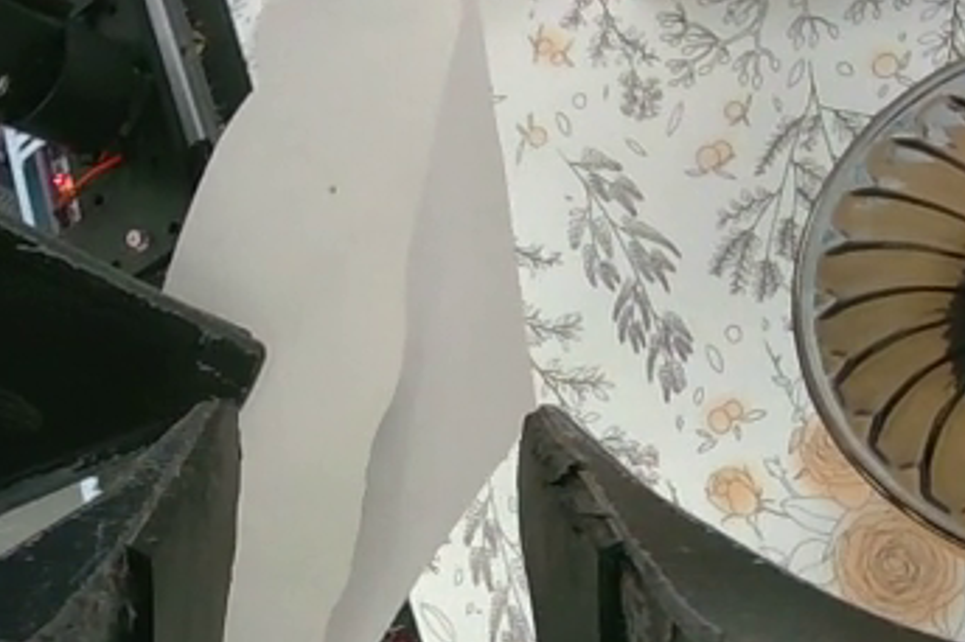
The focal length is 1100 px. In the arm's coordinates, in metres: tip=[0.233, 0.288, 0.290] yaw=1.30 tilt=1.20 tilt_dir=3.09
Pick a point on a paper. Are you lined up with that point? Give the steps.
Paper: at (349, 234)
Spot straight below the gripper: (457, 450)
Error right in the picture: about -0.010 m
Error up in the picture: about 0.032 m
Picture right, in the arm's axes = (cos(yaw), sin(yaw)) = (cos(1.30), sin(1.30)) = (0.267, 0.964)
Picture up, in the arm's axes = (-sin(yaw), cos(yaw)) = (-0.964, 0.267)
Move = error right * picture right + error up * picture up = -0.010 * (0.267, 0.964) + 0.032 * (-0.964, 0.267) = (-0.034, -0.001) m
Target = tip + move = (0.233, 0.288) + (-0.034, -0.001) = (0.199, 0.287) m
Distance to move = sqrt((-0.034)^2 + (-0.001)^2) = 0.034 m
Lined up (within 0.02 m)? 0.034 >= 0.02, so no
